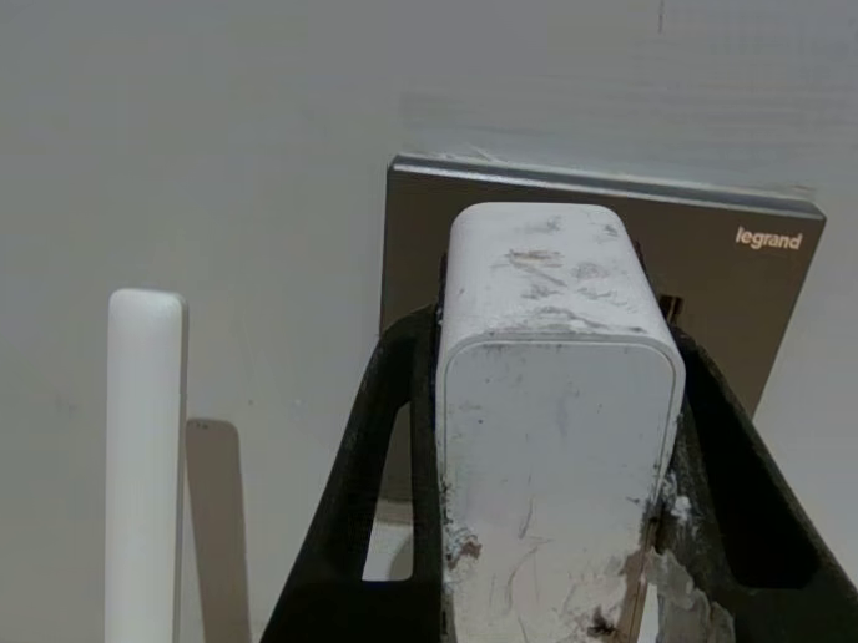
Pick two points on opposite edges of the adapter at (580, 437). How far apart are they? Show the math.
Real size ≈ 3.0 cm
Opposite edges: (435, 437), (676, 437)
Size in the image = 676 − 435 = 241 px
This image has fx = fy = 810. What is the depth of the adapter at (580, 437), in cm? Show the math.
Distance from the camera = focal length × real size ÷ size in the image = 810 × 3.0 ÷ 241 = 10.1 cm
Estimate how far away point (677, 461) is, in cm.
10.4
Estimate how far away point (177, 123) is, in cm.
17.4
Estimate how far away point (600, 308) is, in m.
0.100
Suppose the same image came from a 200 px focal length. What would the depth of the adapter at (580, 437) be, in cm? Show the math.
Distance from the camera = focal length × real size ÷ size in the image = 200 × 3.0 ÷ 241 = 2.5 cm
